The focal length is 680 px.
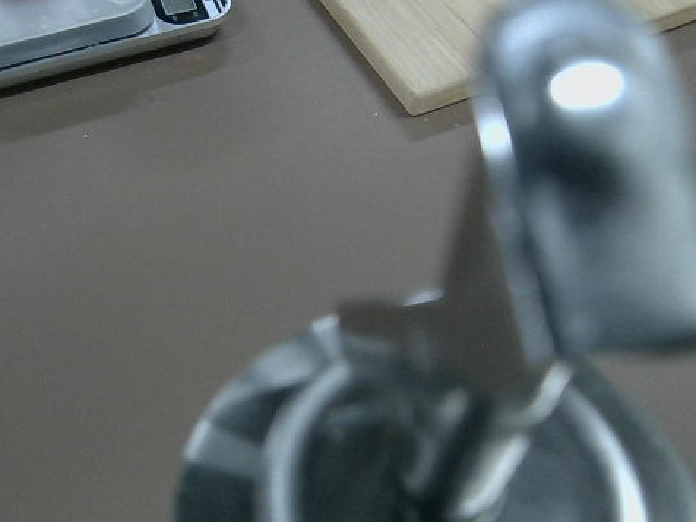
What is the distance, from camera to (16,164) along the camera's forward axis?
398mm

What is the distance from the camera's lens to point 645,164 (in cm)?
13.4

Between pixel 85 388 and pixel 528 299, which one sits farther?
pixel 85 388

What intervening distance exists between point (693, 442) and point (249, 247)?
0.741ft

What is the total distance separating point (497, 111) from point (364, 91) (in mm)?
297

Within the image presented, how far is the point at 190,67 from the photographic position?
1.483 feet

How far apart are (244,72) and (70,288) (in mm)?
190

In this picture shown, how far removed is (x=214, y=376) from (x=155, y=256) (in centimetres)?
8.2

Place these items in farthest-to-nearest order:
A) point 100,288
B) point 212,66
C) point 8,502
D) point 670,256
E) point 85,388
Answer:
1. point 212,66
2. point 100,288
3. point 85,388
4. point 8,502
5. point 670,256

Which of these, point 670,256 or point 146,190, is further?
point 146,190

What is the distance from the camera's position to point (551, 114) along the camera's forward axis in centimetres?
13.5

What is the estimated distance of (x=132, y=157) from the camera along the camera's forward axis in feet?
1.317

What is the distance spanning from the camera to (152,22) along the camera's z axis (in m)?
0.447

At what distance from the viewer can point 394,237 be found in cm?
36.2

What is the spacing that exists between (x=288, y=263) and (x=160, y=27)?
0.669 feet

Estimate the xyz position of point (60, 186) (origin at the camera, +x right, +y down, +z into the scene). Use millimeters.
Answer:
(-168, -44, 387)

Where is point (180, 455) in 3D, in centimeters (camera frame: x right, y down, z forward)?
(-7.3, 8.5, 28.9)

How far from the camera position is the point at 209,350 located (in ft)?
1.053

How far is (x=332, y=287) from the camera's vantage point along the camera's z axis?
0.343 m

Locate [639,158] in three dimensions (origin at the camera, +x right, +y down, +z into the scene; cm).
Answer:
(5.6, -2.0, 13.3)

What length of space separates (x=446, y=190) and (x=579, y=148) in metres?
0.251

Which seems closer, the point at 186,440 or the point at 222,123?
the point at 186,440

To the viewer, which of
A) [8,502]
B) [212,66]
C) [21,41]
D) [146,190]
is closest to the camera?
[8,502]
